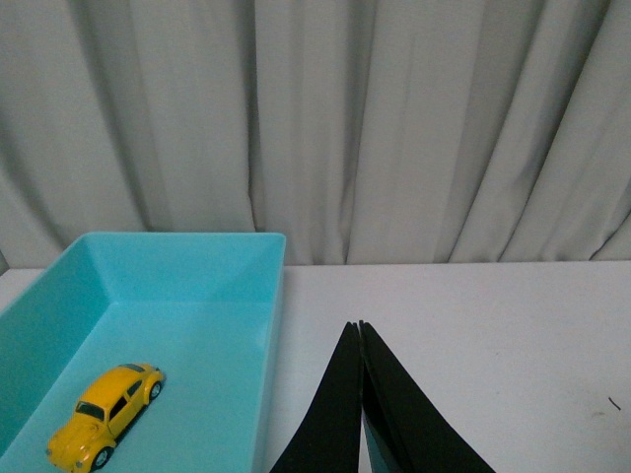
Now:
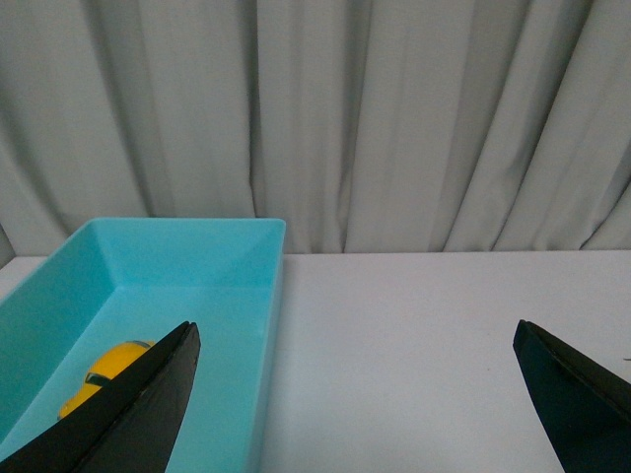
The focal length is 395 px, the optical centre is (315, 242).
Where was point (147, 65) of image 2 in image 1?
[141, 73]
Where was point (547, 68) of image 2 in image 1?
[560, 75]
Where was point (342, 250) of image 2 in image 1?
[344, 262]
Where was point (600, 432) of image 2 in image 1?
on the gripper
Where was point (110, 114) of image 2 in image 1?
[103, 125]
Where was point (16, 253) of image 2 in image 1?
[9, 266]
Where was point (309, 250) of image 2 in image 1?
[310, 262]
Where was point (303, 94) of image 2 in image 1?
[303, 102]
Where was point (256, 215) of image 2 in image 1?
[256, 226]
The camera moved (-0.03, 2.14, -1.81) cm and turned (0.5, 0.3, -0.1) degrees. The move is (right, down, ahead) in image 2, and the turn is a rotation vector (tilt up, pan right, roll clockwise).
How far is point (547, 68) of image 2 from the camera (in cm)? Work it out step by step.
Match in image 1: (560, 75)
Lens distortion: small
Corrected for the turn = (560, 75) rotated by (-0.5, -0.3, 0.1) degrees = (557, 80)
Disparity in y = 80 − 68 = 12 px
Pixels from centre = 80 − 242 = -162 px
Depth = (focal length × move down − pixels from centre × move ahead) / disparity = (395 × 2.14 − (-162) × (-1.81)) / 12 = (845.3 − 293.22) / 12 = 552.08 / 12 = 46.0 cm
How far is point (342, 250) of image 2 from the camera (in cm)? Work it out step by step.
Match in image 1: (344, 262)
Lens distortion: small
Corrected for the turn = (344, 262) rotated by (-0.5, -0.3, 0.1) degrees = (342, 265)
Disparity in y = 265 − 250 = 15 px
Pixels from centre = 265 − 242 = 23 px
Depth = (focal length × move down − pixels from centre × move ahead) / disparity = (395 × 2.14 − 23 × (-1.81)) / 15 = (845.3 − (-41.63)) / 15 = 886.93 / 15 = 59.1 cm
